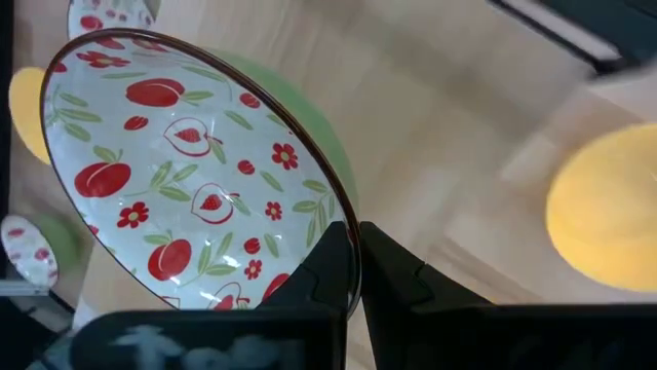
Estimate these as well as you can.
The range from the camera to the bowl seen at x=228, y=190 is 5.5 inches.
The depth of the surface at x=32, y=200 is 21.5 inches.
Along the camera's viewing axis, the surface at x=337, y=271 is 2.8 inches out.
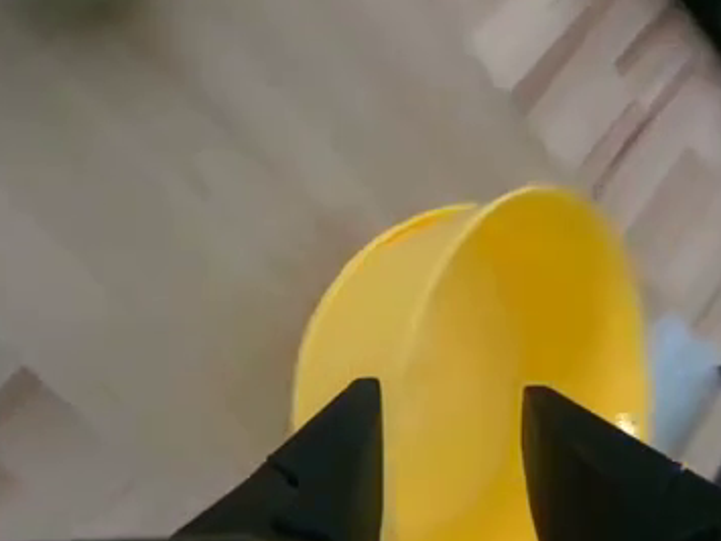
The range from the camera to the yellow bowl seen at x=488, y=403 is 8.8 inches.
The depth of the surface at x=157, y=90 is 8.6 inches.
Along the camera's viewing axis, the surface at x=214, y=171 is 8.7 inches out.
